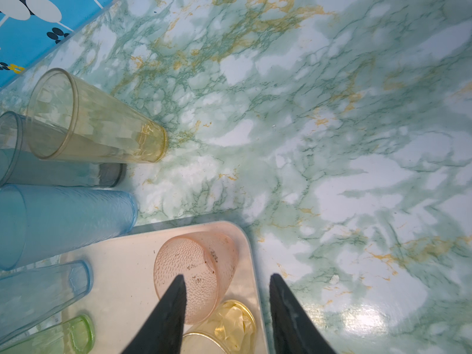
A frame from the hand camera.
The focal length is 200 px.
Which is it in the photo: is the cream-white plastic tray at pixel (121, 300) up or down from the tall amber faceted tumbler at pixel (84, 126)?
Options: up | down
down
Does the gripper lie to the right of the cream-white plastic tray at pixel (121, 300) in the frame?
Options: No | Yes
Yes
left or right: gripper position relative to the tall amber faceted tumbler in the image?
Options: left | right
right
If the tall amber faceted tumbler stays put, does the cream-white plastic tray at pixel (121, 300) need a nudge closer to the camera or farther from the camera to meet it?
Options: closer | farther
closer
